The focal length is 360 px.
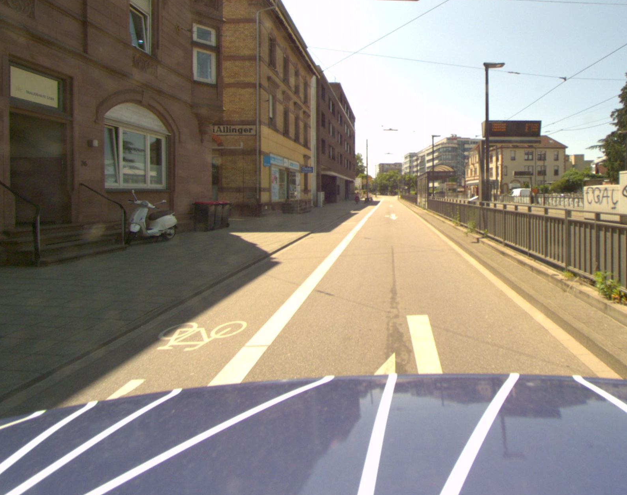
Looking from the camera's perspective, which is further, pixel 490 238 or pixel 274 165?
pixel 274 165

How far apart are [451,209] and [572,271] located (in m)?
9.73

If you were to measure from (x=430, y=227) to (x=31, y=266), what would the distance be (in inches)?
476

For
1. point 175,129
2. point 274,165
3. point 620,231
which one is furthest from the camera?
point 274,165

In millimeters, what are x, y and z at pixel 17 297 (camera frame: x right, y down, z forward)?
(-4190, 653, 6595)

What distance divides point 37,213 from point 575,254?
1090 centimetres

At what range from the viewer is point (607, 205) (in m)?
3.49

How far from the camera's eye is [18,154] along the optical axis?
9481mm

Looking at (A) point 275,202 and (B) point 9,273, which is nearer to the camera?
(B) point 9,273

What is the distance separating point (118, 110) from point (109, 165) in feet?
5.02

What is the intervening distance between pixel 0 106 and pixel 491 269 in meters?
9.57

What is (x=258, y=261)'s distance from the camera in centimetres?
930

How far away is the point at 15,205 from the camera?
779cm

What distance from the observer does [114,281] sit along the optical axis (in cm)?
741

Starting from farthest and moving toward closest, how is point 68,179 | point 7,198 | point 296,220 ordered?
1. point 296,220
2. point 68,179
3. point 7,198

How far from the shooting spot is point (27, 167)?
9.50 m

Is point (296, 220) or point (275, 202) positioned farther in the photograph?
point (275, 202)

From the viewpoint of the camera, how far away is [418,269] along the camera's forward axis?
7342 mm

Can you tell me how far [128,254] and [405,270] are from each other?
22.1ft

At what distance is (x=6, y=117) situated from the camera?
26.2 ft

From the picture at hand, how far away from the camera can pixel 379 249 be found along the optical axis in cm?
1006

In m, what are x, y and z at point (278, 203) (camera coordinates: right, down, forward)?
(-1.95, -2.83, 23.63)

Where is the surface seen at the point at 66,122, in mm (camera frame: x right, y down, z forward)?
(-5332, -2873, 9156)
